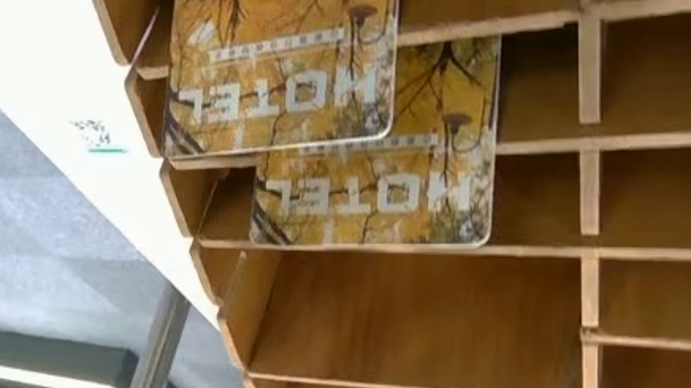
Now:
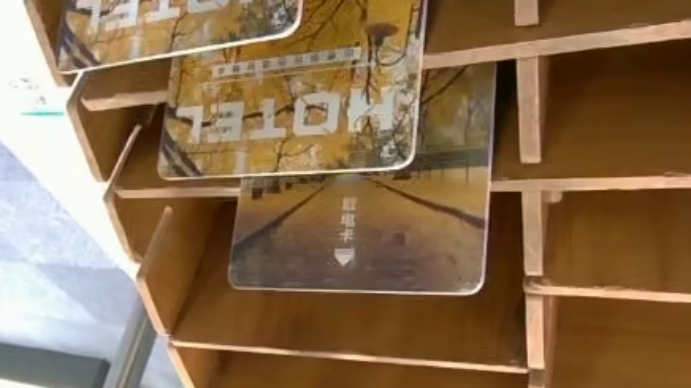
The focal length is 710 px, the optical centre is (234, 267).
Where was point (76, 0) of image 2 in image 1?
[179, 92]
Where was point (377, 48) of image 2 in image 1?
[453, 135]
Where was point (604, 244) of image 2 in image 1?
[653, 299]
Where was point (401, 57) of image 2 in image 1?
[476, 145]
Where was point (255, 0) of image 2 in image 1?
[350, 104]
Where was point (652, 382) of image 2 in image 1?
out of view
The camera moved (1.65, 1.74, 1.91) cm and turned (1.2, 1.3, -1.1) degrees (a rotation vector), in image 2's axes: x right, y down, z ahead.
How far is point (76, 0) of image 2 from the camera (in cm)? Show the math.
In image 1: (179, 92)
Lens distortion: small
Without the rotation = (179, 92) rotated by (-1.2, -1.3, 1.1) degrees = (166, 106)
Parallax in y = 106 − 0 = 106 px
Pixels from centre = 106 − 267 = -161 px
Depth = (focal length × move down − pixels from centre × move ahead) ÷ parallax = (710 × 1.74 − (-161) × 1.91) ÷ 106 = (1235.4 − (-307.51)) ÷ 106 = 1542.91 ÷ 106 = 14.6 cm
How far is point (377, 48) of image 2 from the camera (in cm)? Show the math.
In image 1: (453, 135)
Lens distortion: small
Without the rotation = (453, 135) rotated by (-1.2, -1.3, 1.1) degrees = (437, 155)
Parallax in y = 155 − 48 = 107 px
Pixels from centre = 155 − 267 = -112 px
Depth = (focal length × move down − pixels from centre × move ahead) ÷ parallax = (710 × 1.74 − (-112) × 1.91) ÷ 107 = (1235.4 − (-213.92)) ÷ 107 = 1449.32 ÷ 107 = 13.5 cm
